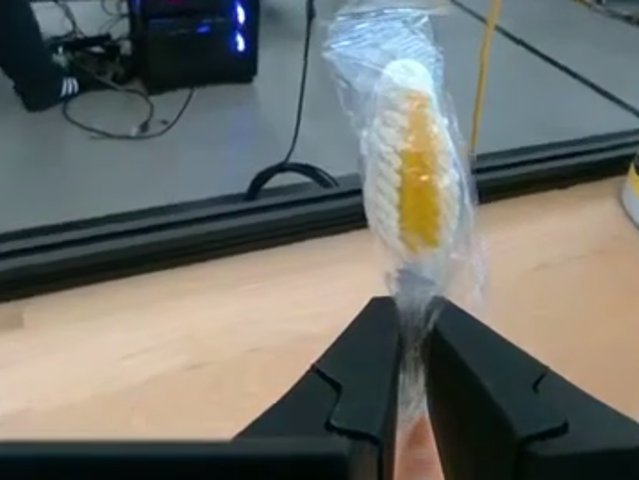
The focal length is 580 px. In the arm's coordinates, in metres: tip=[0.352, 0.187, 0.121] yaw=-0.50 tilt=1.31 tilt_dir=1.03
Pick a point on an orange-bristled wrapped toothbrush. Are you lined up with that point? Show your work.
Orange-bristled wrapped toothbrush: pixel (411, 182)
Where the gripper would land if lowered vertically: (406, 317)
Offset right in the picture ≈ -0.004 m
Offset up in the picture ≈ 0.003 m
Picture right, in the arm's axes = (cos(yaw), sin(yaw)) = (cos(-0.50), sin(-0.50)) = (0.878, -0.479)
Picture up, in the arm's axes = (-sin(yaw), cos(yaw)) = (0.479, 0.878)
Move = offset right × picture right + offset up × picture up = -0.004 × (0.878, -0.479) + 0.003 × (0.479, 0.878) = (-0.002, 0.005) m
Target = tip + move = (0.352, 0.187) + (-0.002, 0.005) = (0.350, 0.192) m
Distance to move = √((-0.002)² + 0.005²) = 0.005 m
Lined up (within 0.02 m)? 0.005 < 0.02, so yes
